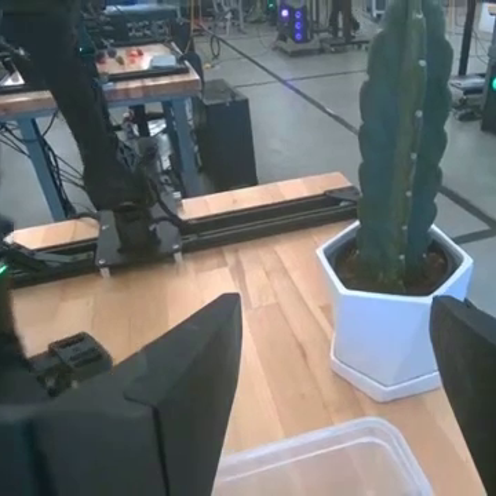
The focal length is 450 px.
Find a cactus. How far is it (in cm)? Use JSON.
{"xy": [405, 94], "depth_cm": 31.9}
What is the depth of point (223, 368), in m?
0.087
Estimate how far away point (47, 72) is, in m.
0.477
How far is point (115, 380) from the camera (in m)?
0.065
